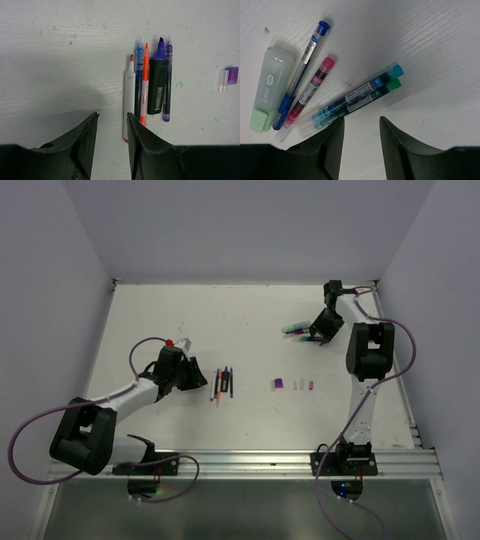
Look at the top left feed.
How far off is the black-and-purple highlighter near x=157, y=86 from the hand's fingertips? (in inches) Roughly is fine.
3 inches

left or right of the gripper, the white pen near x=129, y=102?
right

